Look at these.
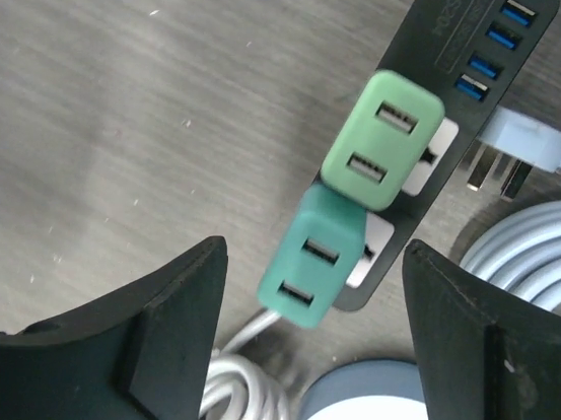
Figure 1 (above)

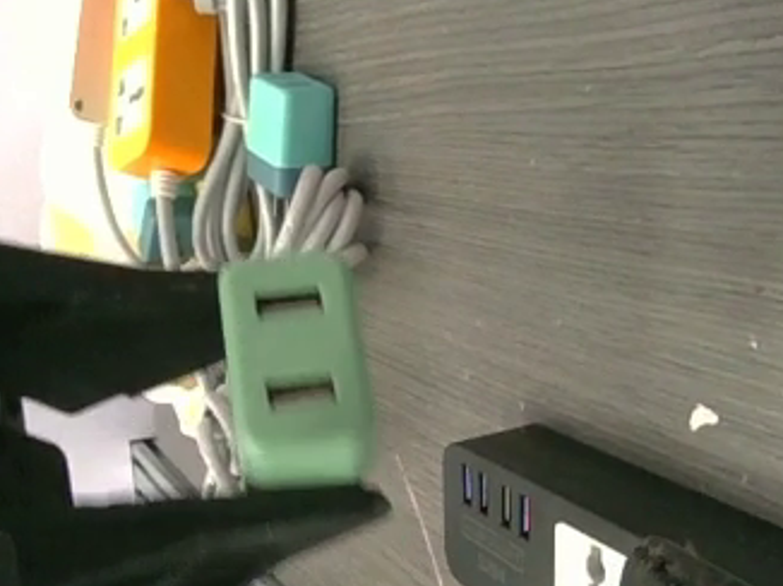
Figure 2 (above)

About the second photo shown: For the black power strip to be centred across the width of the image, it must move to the left.
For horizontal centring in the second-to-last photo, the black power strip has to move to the left.
